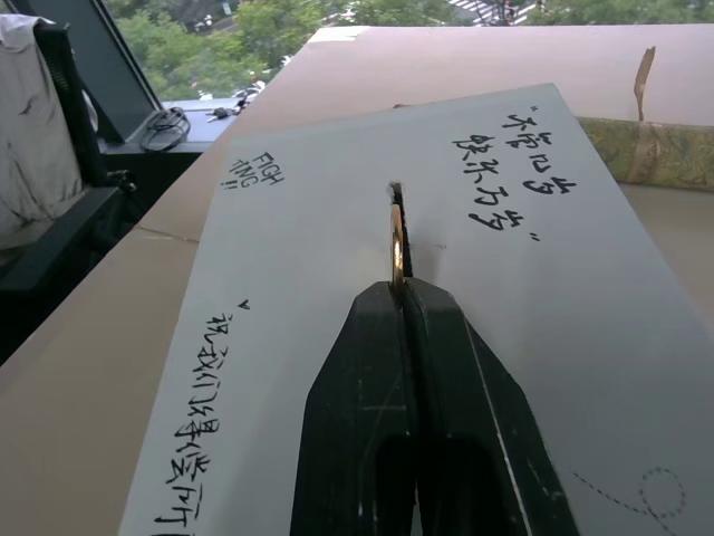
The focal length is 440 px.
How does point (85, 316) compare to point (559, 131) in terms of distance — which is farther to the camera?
point (85, 316)

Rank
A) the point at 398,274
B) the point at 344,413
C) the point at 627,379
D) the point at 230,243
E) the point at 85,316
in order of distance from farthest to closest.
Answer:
1. the point at 85,316
2. the point at 230,243
3. the point at 398,274
4. the point at 627,379
5. the point at 344,413

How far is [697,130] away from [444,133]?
9.00 inches

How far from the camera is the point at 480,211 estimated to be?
0.394 feet

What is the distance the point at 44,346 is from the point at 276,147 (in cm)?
26.2

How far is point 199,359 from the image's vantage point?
0.109 m

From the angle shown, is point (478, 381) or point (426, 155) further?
point (426, 155)

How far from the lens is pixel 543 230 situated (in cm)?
11.3

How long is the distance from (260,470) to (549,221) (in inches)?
3.60

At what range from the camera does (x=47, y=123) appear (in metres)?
0.639

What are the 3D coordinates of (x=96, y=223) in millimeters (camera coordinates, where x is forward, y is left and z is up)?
(613, 359, 61)

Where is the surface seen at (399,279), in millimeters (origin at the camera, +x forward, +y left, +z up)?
(104, -11, -3)

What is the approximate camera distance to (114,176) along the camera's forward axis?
2.345 ft

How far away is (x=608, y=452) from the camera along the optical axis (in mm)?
77

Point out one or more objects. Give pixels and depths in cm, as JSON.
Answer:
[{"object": "white box", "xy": [280, 314], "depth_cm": 11.2}]

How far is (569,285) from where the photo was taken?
101 millimetres

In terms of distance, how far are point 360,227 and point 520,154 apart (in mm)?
54

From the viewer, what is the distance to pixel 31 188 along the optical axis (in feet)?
2.220
